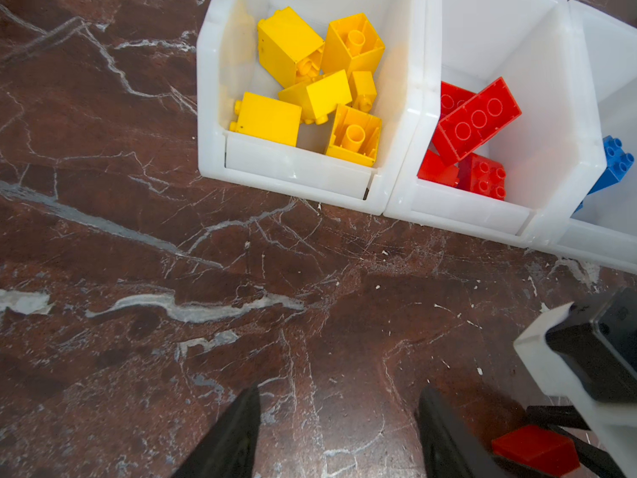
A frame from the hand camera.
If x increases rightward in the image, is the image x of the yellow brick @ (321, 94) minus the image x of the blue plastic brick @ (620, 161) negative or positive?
Negative.
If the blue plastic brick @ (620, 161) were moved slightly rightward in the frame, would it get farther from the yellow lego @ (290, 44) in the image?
Yes.
